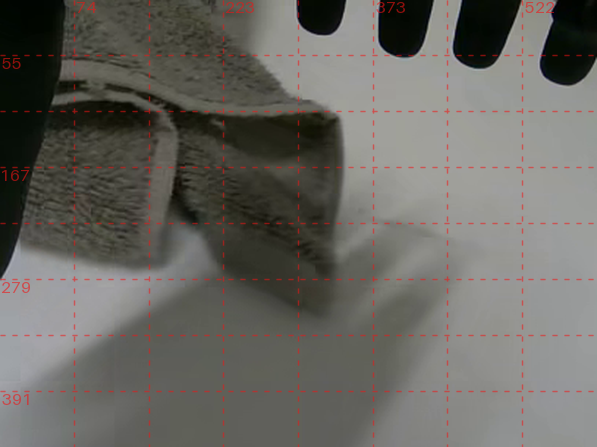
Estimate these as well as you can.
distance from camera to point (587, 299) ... 28.6 cm
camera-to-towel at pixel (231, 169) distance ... 23.4 cm
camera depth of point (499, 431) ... 21.0 cm
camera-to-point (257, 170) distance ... 23.9 cm
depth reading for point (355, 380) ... 20.3 cm
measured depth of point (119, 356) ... 17.9 cm
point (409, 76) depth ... 38.3 cm
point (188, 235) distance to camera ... 22.3 cm
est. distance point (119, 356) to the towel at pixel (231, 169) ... 8.9 cm
